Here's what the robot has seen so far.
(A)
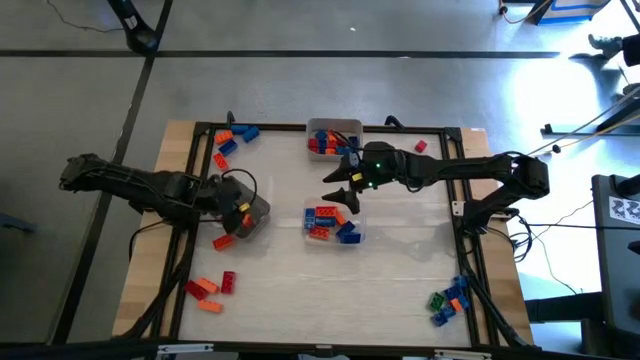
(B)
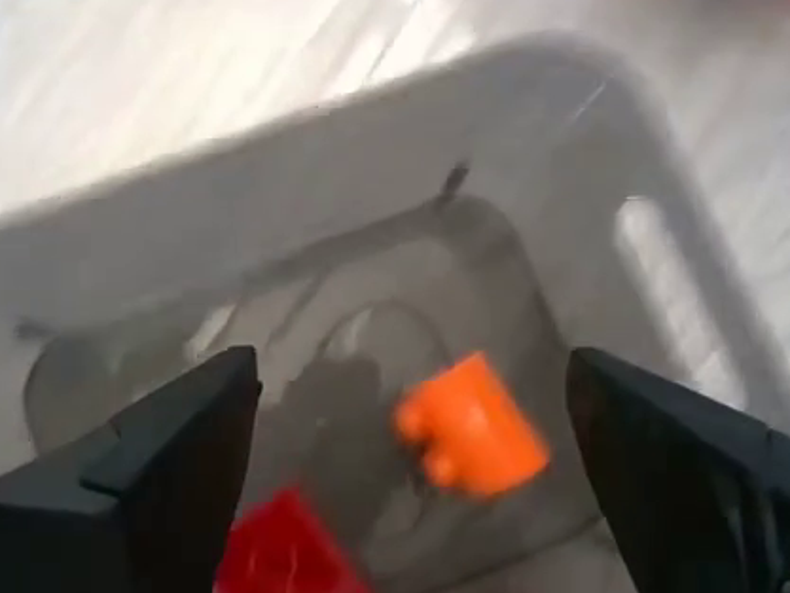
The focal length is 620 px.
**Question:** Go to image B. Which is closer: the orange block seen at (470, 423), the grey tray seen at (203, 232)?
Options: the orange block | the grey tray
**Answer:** the orange block

